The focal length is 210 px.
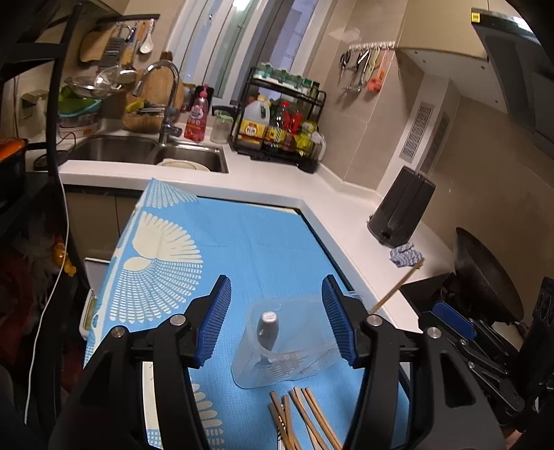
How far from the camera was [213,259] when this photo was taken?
0.409 meters

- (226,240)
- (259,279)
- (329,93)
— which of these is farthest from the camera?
(329,93)

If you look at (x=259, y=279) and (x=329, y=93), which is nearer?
(x=259, y=279)

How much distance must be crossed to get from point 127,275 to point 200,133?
0.822m

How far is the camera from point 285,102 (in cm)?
90.7

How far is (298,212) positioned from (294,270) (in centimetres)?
28.5

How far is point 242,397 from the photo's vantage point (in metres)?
0.211

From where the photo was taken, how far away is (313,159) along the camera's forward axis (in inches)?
37.89

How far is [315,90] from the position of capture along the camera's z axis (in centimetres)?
92.5

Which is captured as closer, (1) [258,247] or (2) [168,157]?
(1) [258,247]

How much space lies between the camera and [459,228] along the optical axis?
462mm

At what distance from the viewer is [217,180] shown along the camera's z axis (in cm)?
60.6

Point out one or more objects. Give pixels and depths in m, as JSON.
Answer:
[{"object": "white counter", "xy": [277, 183], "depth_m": 0.739}, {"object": "grey-handled utensil", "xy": [267, 329], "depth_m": 0.154}]

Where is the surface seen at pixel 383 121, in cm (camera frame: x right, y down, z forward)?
(43.4, -42.4, 71.7)

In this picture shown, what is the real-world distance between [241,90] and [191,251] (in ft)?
3.164

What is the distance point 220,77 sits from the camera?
36.24 inches

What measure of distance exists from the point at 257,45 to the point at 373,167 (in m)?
0.897

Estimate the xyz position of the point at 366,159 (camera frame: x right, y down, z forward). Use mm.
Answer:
(373, -275, 810)
